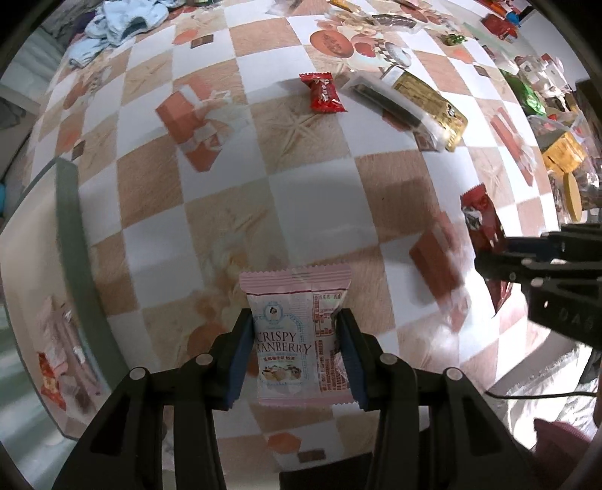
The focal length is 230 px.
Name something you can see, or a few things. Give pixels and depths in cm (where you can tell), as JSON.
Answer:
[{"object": "pink Crispy Cranberry packet", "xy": [298, 332], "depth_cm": 10.9}, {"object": "yellow box", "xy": [564, 154]}, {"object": "clear wrapper", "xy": [391, 106]}, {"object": "checkered tablecloth", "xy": [308, 204], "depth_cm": 14.2}, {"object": "small red candy packet", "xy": [323, 94], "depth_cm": 13.7}, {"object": "gold pouch", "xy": [428, 106], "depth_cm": 13.6}]

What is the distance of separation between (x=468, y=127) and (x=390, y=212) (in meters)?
0.131

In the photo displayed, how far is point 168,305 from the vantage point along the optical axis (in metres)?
0.140

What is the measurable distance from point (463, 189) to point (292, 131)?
5.49 inches

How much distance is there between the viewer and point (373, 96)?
0.141 meters

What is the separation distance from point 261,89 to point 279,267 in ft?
0.436

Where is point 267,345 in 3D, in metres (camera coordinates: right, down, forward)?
(-0.015, 0.044, 0.111)

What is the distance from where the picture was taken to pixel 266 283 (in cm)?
11.6

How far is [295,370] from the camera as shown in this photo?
0.109 m

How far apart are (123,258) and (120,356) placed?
8.4cm

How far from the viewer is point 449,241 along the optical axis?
14.4cm

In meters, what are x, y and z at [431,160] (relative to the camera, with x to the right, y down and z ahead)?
(0.102, -0.073, 0.143)

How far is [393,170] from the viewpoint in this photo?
0.468 feet

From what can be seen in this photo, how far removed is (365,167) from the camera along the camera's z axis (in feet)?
0.467

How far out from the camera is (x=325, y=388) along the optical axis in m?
0.113
